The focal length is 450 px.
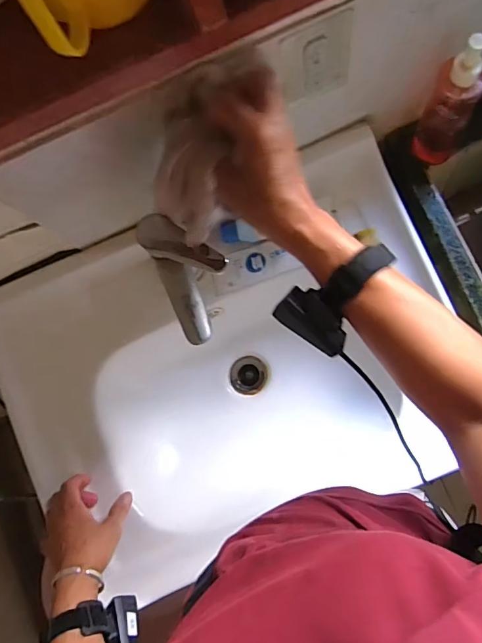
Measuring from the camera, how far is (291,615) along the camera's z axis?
222mm

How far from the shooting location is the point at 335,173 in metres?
0.61

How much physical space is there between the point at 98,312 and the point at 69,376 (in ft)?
0.32

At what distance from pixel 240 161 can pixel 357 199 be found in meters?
0.28

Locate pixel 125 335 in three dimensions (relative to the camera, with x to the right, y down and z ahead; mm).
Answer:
(-161, 25, 670)

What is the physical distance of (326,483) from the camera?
0.62 m

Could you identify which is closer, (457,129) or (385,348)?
(385,348)

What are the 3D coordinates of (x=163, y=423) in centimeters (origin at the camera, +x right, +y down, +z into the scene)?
(-11.0, 15.3, 66.8)

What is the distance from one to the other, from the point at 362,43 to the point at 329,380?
0.44m

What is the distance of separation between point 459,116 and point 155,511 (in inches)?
25.55

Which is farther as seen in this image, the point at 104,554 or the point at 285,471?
the point at 285,471

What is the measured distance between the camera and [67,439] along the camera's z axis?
629 mm

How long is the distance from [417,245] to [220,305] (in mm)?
283

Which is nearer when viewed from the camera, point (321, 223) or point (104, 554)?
point (321, 223)

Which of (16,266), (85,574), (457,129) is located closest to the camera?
(85,574)

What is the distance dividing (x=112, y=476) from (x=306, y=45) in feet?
1.84

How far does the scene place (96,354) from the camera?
0.66 meters

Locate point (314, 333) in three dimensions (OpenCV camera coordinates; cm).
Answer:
(6.8, 1.3, 39.7)

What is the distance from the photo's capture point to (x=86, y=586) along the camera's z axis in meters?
0.47

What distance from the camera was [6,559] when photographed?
39.84 inches

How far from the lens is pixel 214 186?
16.65 inches

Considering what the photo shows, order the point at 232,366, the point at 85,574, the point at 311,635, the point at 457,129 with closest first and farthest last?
the point at 311,635 < the point at 85,574 < the point at 457,129 < the point at 232,366

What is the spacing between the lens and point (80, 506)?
557 mm
